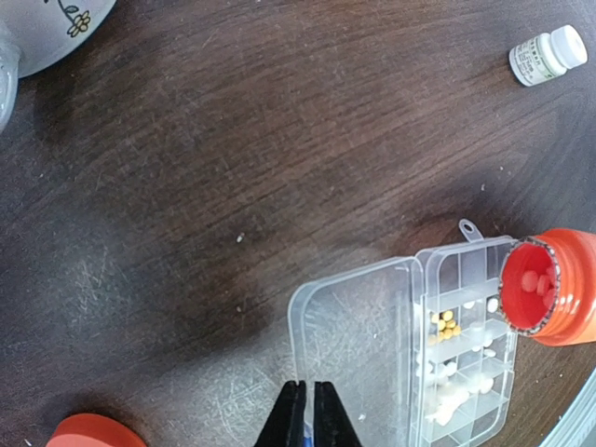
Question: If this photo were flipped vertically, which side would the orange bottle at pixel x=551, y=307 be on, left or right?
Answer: right

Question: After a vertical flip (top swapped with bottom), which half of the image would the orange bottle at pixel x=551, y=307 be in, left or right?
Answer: right

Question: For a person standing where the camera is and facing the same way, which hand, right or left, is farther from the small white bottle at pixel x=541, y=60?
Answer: left

